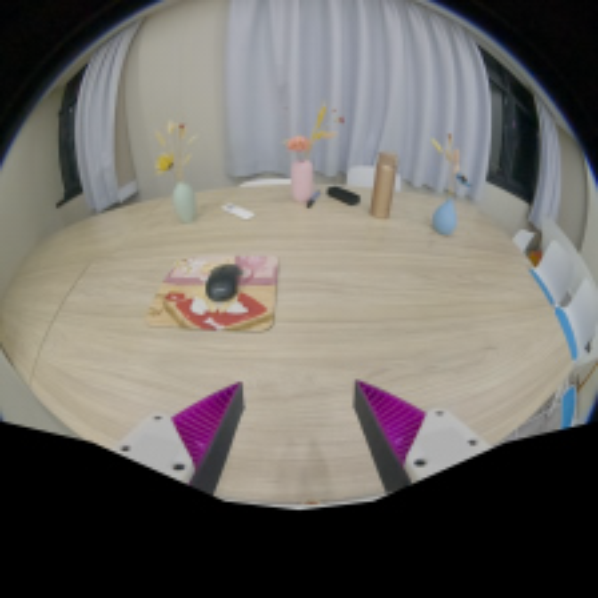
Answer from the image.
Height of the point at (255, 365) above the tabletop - 0.0 inches
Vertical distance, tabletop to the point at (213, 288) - 1.2 inches
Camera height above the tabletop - 12.1 inches
